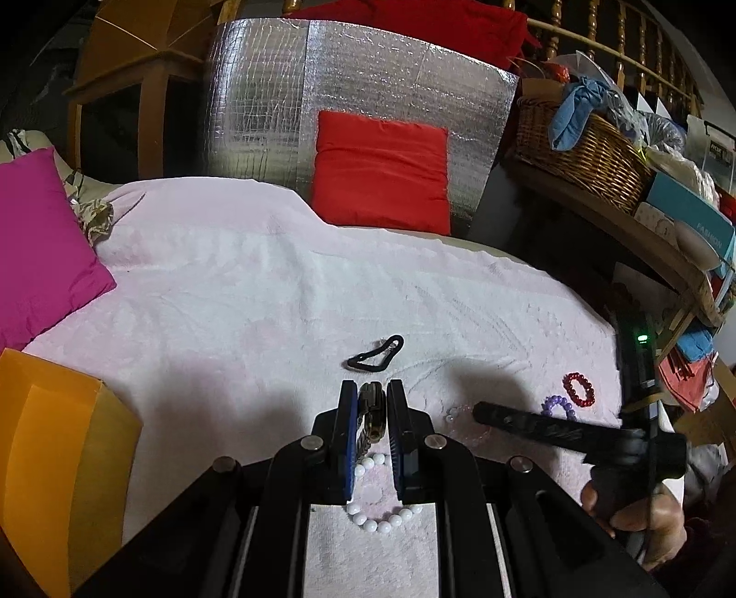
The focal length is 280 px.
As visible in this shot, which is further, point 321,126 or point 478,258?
point 321,126

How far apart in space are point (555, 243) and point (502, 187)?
29.9 centimetres

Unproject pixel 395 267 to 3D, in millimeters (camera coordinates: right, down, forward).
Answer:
(46, -81, 462)

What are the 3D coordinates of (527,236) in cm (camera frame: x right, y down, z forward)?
(67.9, -33.6, 102.8)

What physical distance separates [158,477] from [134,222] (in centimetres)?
46.0

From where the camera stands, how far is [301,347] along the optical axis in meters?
0.282

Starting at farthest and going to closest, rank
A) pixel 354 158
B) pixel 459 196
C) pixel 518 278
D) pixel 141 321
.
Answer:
pixel 459 196, pixel 354 158, pixel 518 278, pixel 141 321

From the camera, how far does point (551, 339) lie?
1.252 ft

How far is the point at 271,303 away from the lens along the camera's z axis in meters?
0.331

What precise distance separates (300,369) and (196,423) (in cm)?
11.1

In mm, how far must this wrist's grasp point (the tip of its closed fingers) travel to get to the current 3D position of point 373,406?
14

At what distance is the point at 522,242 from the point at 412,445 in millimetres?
1225

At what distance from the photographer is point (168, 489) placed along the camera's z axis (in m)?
0.140

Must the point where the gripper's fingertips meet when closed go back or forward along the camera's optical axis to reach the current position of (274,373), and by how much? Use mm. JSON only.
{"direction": "forward", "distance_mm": 119}

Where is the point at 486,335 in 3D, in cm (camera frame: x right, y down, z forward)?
(15.8, 2.6, 35.2)

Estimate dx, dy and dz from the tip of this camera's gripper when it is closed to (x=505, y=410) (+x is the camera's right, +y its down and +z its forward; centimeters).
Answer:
(10.8, 3.9, 6.3)

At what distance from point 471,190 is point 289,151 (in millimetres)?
651

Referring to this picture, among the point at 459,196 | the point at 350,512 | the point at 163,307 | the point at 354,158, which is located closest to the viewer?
the point at 350,512

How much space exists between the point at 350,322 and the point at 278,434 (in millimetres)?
159

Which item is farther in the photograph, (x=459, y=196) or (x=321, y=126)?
(x=459, y=196)

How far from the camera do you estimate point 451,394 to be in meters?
0.263

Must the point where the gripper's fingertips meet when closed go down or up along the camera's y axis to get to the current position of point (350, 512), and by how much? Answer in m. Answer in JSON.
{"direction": "down", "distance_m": 0.104}

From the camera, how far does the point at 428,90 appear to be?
0.671 m

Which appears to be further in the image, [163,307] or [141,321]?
[163,307]

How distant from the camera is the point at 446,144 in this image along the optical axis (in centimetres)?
78.5

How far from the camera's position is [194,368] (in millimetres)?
230

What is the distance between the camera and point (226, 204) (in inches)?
17.77
